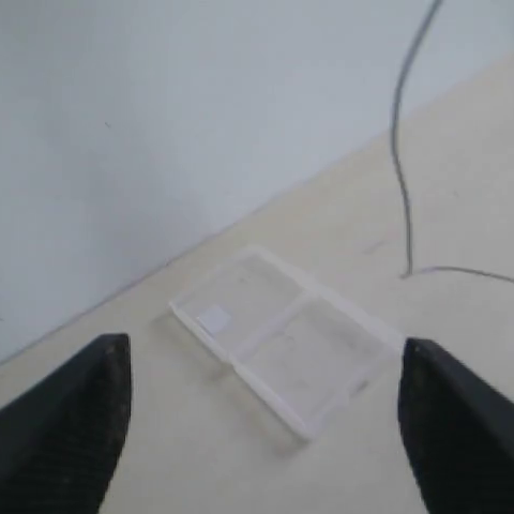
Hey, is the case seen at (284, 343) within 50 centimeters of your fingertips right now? Yes
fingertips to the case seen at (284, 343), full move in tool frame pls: Right: 1.5 centimeters; down: 18.0 centimeters; forward: 29.6 centimeters
